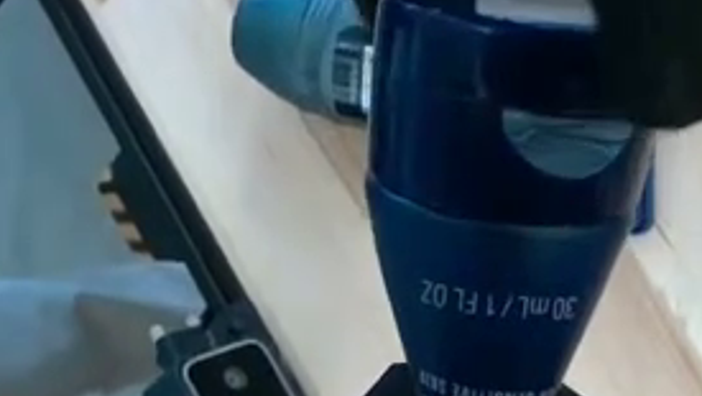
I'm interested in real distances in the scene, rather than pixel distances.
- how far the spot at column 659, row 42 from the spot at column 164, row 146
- About 32.1 cm.
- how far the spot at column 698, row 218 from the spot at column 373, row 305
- About 12.0 cm.
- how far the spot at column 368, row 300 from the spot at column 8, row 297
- About 52.1 cm.
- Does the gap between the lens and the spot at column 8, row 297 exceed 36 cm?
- Yes.
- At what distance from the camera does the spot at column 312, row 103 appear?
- About 28.1 cm.
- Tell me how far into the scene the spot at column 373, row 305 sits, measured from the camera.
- About 31.1 cm.
